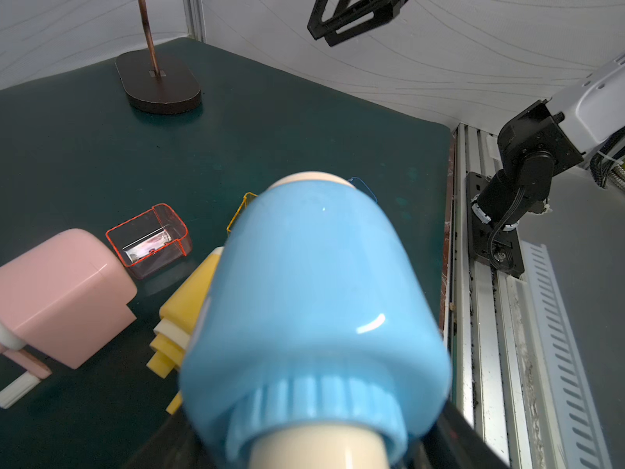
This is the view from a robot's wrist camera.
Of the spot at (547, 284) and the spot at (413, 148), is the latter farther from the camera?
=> yes
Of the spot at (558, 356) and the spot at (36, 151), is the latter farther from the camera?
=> yes
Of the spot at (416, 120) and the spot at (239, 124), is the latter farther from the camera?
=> no
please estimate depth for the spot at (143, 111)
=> Looks like 43.6cm.
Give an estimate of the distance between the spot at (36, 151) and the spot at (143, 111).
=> Roughly 15.0cm.
